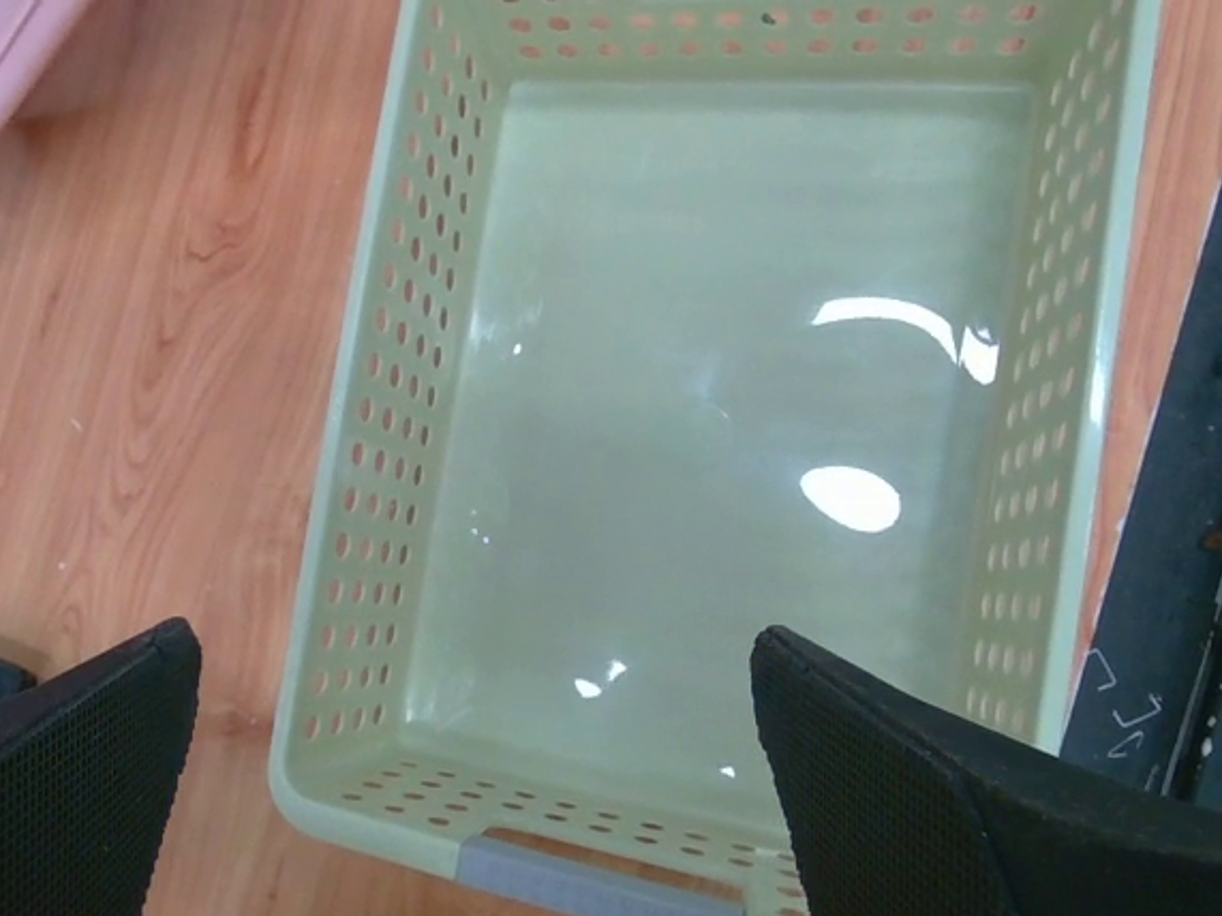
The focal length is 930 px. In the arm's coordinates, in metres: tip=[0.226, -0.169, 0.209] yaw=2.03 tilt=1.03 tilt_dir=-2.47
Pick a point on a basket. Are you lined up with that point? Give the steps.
Basket: pixel (728, 347)
Where the gripper would land if it went straight down: (656, 639)
Gap right in the image ≈ 0.026 m
Gap up in the image ≈ 0.105 m
Image right, in the arm's axes = (cos(yaw), sin(yaw)) = (cos(2.03), sin(2.03)) = (-0.443, 0.896)
Image up, in the arm's axes = (-sin(yaw), cos(yaw)) = (-0.896, -0.443)
Move = gap right · image right + gap up · image up = 0.026 · (-0.443, 0.896) + 0.105 · (-0.896, -0.443) = (-0.106, -0.023) m
New position = tip + move = (0.226, -0.169) + (-0.106, -0.023) = (0.120, -0.192) m
Distance to move = √((-0.106)² + (-0.023)²) = 0.108 m
Lined up (within 0.02 m)? 0.108 ≥ 0.02, so no
